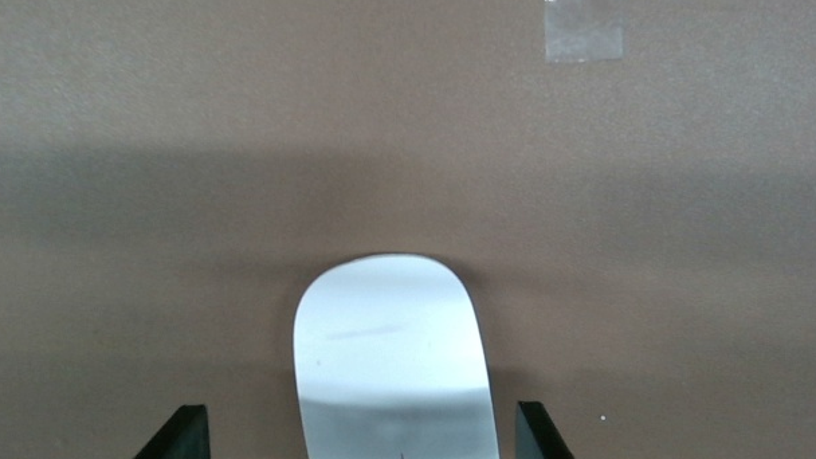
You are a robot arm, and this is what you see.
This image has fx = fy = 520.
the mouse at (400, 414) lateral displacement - Right by 1.1 cm.
